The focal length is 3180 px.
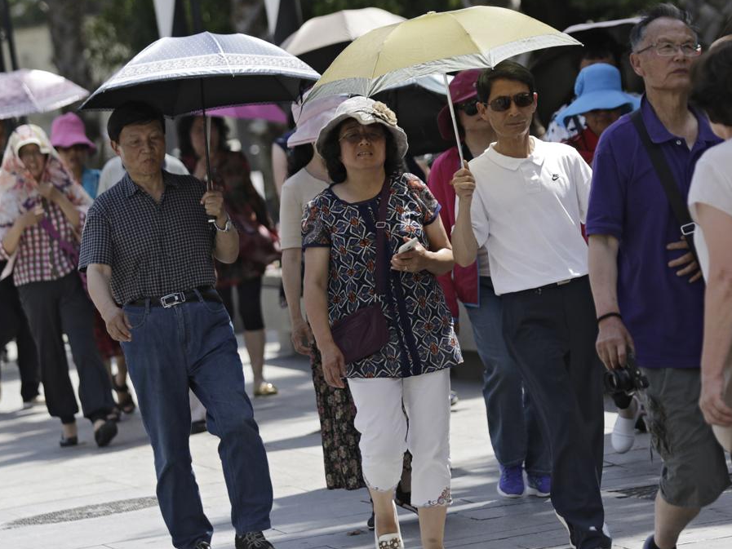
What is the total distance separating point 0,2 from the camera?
35.2m

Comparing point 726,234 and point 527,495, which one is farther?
point 527,495

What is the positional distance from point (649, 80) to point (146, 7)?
225 feet

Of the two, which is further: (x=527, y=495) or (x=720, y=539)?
(x=527, y=495)

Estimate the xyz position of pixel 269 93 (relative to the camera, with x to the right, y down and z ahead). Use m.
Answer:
(-0.45, -0.85, 14.99)

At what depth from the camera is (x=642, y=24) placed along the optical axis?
1078cm

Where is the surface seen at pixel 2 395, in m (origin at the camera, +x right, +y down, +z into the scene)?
(-3.18, 1.06, 27.91)

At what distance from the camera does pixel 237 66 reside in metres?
13.3

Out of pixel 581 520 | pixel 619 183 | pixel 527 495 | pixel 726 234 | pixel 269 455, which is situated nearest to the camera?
pixel 726 234

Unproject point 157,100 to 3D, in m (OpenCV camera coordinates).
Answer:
(-0.95, -0.80, 14.63)

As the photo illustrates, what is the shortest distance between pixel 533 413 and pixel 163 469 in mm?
2541

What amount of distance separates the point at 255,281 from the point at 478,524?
9305 mm

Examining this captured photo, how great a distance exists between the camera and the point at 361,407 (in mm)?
12502

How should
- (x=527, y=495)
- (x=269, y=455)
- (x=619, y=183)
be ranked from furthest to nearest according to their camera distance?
(x=269, y=455)
(x=527, y=495)
(x=619, y=183)

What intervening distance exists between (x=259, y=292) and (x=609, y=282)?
523 inches

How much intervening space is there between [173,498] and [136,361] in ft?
1.95

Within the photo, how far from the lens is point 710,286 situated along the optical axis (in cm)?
889

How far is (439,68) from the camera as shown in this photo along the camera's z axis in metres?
12.2

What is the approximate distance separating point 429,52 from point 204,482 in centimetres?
601

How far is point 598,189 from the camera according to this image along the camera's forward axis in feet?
35.0

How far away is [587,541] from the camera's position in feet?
40.6

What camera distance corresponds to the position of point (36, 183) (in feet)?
68.2

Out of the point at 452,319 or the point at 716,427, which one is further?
the point at 452,319
